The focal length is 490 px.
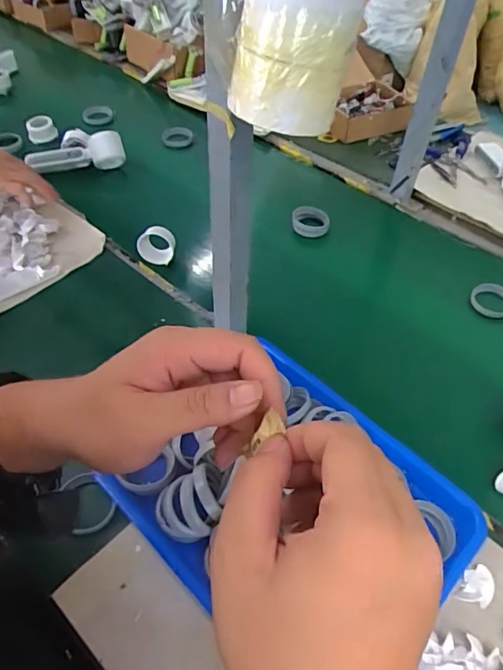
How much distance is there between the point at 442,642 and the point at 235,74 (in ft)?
1.614

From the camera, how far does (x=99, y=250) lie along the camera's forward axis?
787mm

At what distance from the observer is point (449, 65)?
2.269 ft

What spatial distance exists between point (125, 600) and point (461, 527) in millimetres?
321

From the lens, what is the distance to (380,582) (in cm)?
16.8

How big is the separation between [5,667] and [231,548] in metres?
0.360

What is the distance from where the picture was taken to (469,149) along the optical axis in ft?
3.360

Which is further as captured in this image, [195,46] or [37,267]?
[195,46]

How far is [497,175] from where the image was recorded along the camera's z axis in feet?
3.057

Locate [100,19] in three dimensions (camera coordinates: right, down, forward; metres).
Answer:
(-0.436, -0.910, 1.420)

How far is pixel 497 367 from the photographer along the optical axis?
2.214 ft

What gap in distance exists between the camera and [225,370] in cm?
26.7

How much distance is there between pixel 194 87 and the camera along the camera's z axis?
1198 mm

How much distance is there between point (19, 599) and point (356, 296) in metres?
0.578

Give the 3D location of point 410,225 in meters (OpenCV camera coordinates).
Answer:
(0.273, -0.188, 0.848)

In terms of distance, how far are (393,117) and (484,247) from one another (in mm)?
396

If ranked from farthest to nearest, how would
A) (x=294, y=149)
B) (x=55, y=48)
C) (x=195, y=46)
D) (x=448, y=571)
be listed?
1. (x=55, y=48)
2. (x=195, y=46)
3. (x=294, y=149)
4. (x=448, y=571)

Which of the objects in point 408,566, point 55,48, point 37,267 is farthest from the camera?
point 55,48

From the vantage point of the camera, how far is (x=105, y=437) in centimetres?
25.4

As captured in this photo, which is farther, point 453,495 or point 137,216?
point 137,216

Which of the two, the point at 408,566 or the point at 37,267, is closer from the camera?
the point at 408,566

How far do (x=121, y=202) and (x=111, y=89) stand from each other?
650mm

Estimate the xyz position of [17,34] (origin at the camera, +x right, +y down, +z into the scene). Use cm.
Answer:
(-80.9, -103.8, 170.0)
